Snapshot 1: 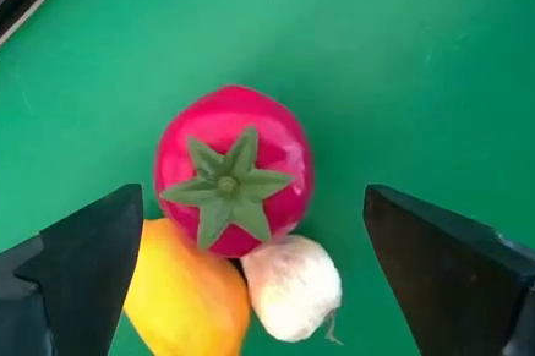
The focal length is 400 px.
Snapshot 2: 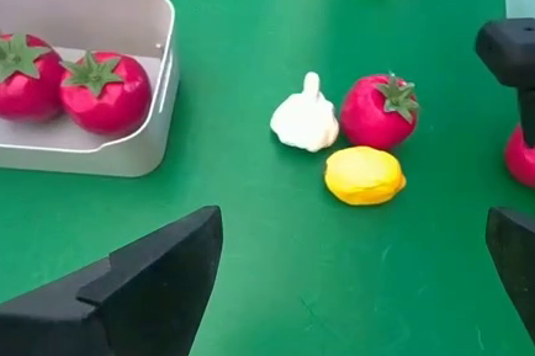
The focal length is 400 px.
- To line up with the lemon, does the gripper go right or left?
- right
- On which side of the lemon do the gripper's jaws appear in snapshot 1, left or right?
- right
